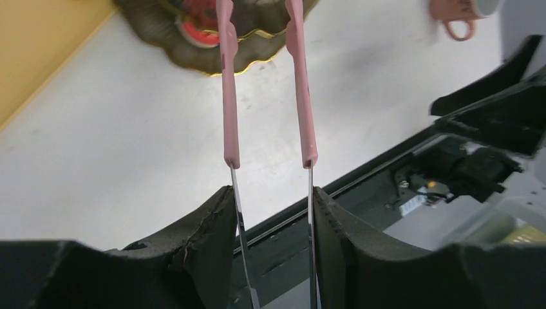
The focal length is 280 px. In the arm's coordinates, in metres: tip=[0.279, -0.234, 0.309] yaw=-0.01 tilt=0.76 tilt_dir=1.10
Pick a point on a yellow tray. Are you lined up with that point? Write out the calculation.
Yellow tray: at (48, 27)
Spot straight below the gripper: (200, 131)
Gap right in the picture ≈ -0.165 m
Gap up in the picture ≈ 0.128 m
Picture right, in the arm's axes = (cos(yaw), sin(yaw)) = (cos(-0.01), sin(-0.01)) = (1.000, -0.010)
Picture up, in the arm's axes = (-sin(yaw), cos(yaw)) = (0.010, 1.000)
Move = gap right × picture right + gap up × picture up = -0.165 × (1.000, -0.010) + 0.128 × (0.010, 1.000) = (-0.164, 0.130) m
Goal = tip + move = (0.279, -0.234) + (-0.164, 0.130) = (0.115, -0.104) m
Length of the move = √((-0.164)² + 0.130²) = 0.209 m
Lined up (within 0.02 m)? 0.209 ≥ 0.02, so no
